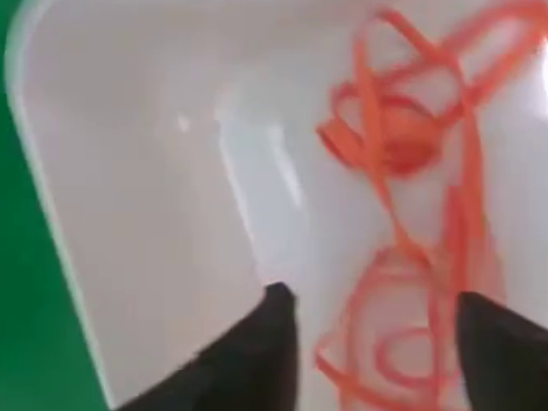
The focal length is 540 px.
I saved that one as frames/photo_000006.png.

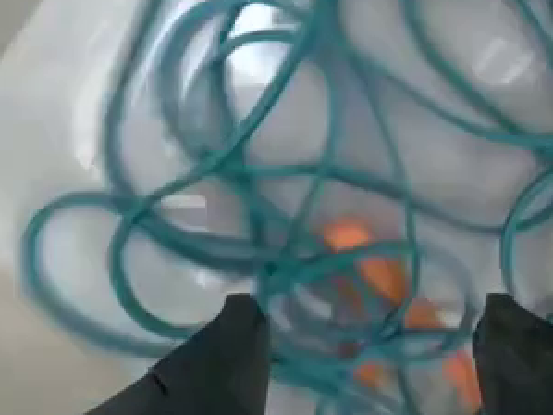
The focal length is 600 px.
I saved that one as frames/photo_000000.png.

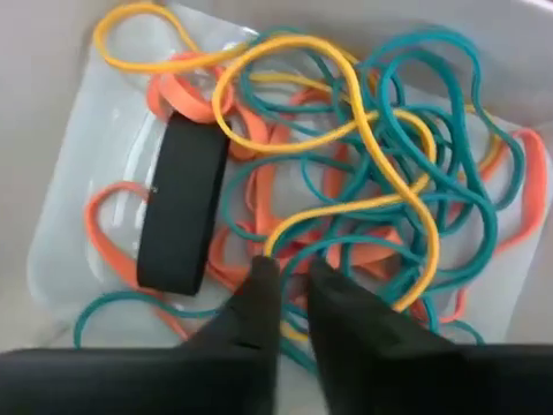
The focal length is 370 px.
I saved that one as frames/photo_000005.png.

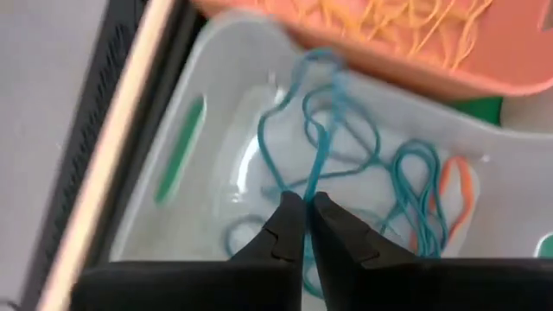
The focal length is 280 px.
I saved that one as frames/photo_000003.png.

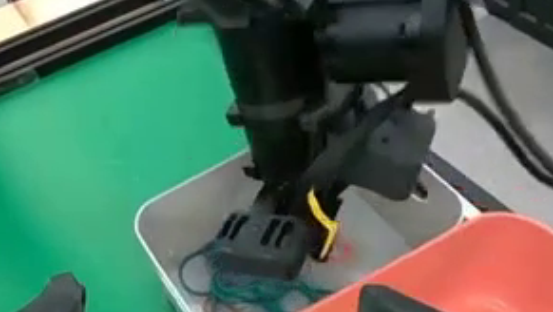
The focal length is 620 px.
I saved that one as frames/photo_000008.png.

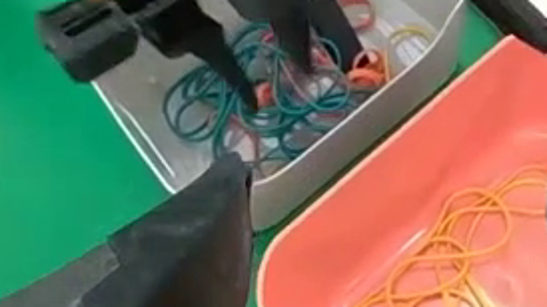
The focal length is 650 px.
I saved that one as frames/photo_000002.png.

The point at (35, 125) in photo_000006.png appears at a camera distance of 13.1 cm.
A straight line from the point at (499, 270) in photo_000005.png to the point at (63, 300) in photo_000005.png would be 16.7 cm long.
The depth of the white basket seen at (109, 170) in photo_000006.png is 14.9 cm.
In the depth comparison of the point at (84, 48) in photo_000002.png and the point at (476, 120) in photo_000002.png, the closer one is the point at (84, 48) in photo_000002.png.
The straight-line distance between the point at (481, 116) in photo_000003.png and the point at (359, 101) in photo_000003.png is 9.0 cm.
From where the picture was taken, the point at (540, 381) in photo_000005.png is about 3.6 cm away.
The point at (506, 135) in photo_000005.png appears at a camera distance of 14.6 cm.
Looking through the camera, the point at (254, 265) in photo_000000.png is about 12.3 cm away.
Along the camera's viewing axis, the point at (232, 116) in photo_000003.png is 19.4 cm out.
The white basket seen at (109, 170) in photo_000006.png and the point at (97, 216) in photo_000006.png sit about 1.4 cm from each other.
